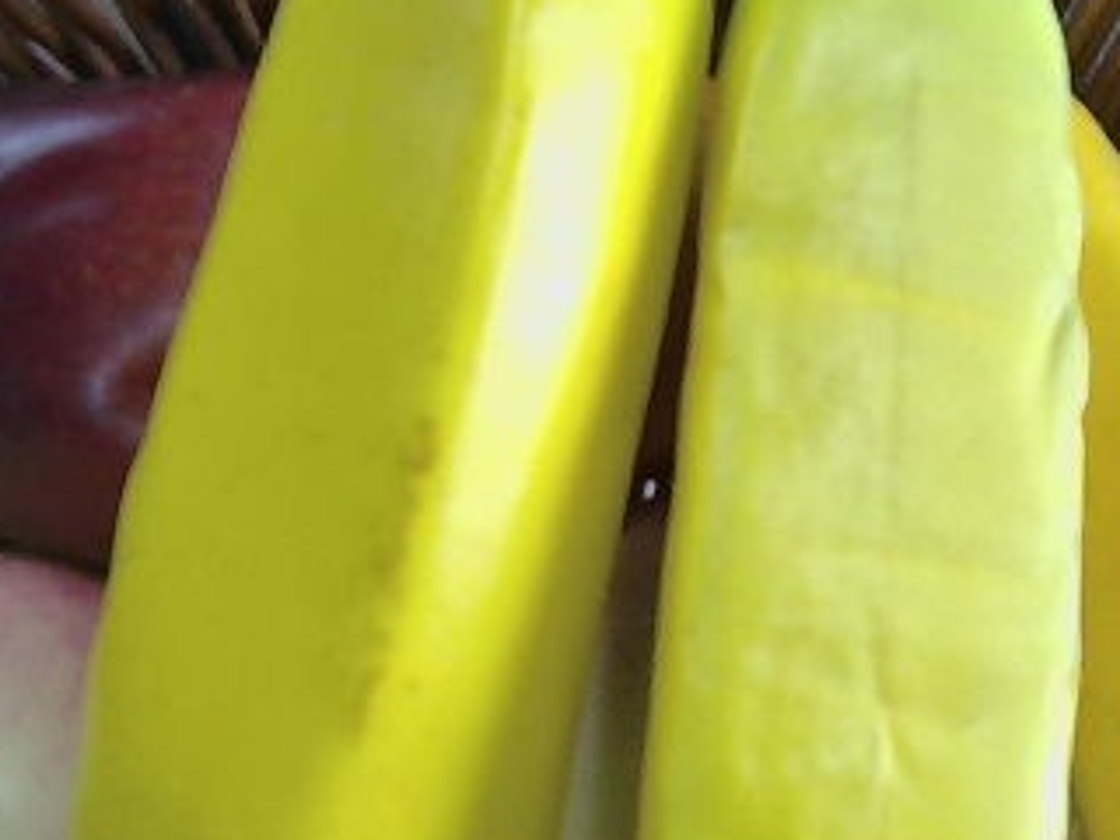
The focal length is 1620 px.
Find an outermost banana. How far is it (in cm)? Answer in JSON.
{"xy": [400, 404], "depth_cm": 12.7}
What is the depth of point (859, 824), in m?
0.122
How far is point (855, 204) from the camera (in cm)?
13.0
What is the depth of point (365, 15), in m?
0.135
